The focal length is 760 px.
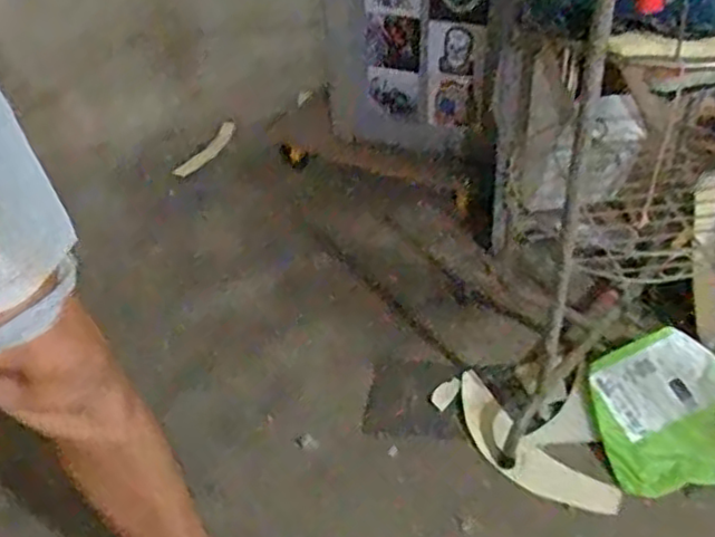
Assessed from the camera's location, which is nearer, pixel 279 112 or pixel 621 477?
pixel 621 477

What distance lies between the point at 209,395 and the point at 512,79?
70.5 centimetres

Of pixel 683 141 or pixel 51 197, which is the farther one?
pixel 683 141

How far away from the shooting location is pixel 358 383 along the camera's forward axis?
46.99 inches

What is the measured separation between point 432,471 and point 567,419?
19.6 centimetres

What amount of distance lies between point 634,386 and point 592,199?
0.328 metres

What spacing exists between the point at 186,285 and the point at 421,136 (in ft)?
1.757

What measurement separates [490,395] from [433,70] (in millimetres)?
611

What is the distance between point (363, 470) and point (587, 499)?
295mm

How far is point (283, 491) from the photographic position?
1039 millimetres

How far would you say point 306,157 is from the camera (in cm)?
156.5

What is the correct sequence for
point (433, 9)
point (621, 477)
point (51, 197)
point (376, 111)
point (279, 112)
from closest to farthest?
point (51, 197)
point (621, 477)
point (433, 9)
point (376, 111)
point (279, 112)

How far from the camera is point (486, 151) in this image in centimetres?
134.2

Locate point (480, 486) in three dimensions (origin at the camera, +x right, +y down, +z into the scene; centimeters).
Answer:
(16.2, 28.8, 101.1)

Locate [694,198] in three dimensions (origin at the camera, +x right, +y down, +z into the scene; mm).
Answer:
(436, -91, 1010)

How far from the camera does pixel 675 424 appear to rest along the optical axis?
1010 millimetres

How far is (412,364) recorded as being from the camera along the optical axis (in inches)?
47.07

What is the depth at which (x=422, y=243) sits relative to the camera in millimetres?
1414

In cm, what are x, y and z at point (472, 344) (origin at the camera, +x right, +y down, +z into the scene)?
(19.6, 13.0, 130.9)

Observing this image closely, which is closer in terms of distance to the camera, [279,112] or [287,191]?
[287,191]

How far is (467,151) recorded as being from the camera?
4.539 feet

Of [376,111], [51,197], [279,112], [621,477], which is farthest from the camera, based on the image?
[279,112]

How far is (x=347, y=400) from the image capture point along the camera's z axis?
116.9 cm
